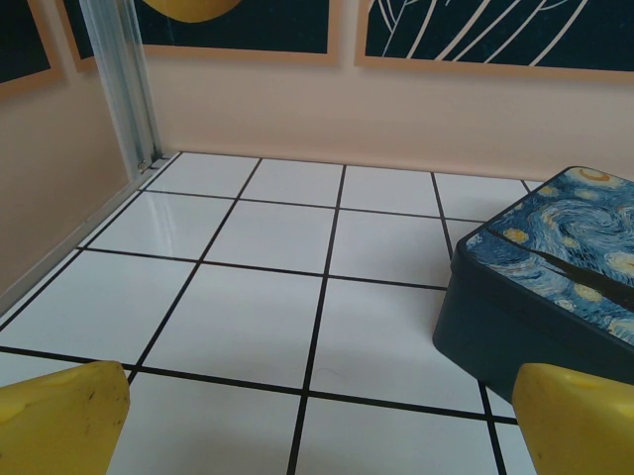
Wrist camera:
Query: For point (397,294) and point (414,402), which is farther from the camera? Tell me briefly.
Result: Point (397,294), by depth.
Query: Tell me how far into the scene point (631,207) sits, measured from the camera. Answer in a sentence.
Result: Its depth is about 9.6 in.
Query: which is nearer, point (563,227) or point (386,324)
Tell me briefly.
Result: Point (563,227), by the look of it.
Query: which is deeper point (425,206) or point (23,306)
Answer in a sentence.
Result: Point (425,206) is farther.
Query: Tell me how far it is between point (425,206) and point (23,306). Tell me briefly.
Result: 13.4 in
